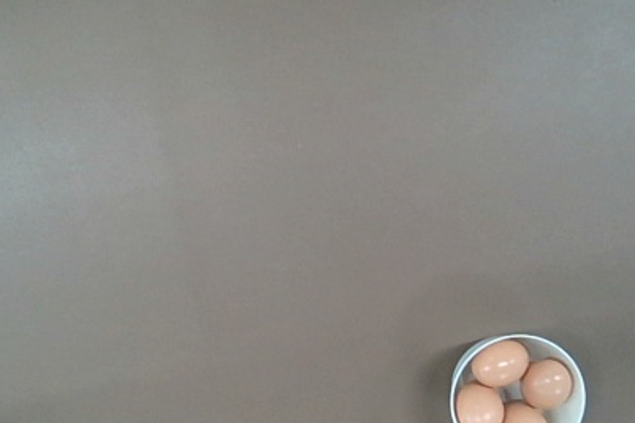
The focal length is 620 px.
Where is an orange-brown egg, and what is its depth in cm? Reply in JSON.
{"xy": [499, 365], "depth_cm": 53.6}
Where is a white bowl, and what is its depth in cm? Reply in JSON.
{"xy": [566, 417], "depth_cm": 54.8}
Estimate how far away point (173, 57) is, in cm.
56.4
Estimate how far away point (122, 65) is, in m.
0.566
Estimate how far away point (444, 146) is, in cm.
56.6
